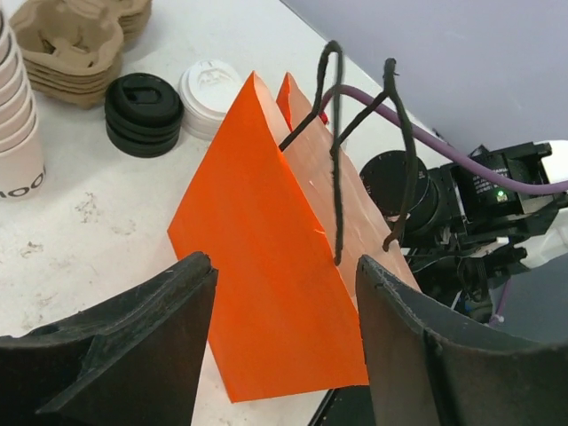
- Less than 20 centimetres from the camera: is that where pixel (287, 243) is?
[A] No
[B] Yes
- A
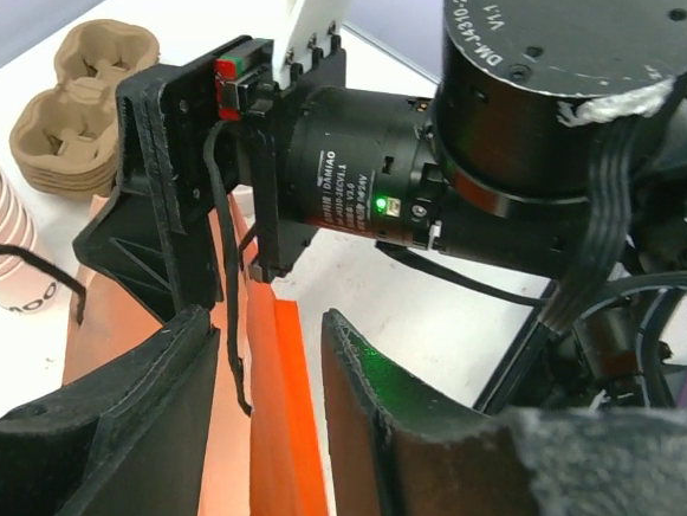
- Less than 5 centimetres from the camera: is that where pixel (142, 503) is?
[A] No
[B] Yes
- A
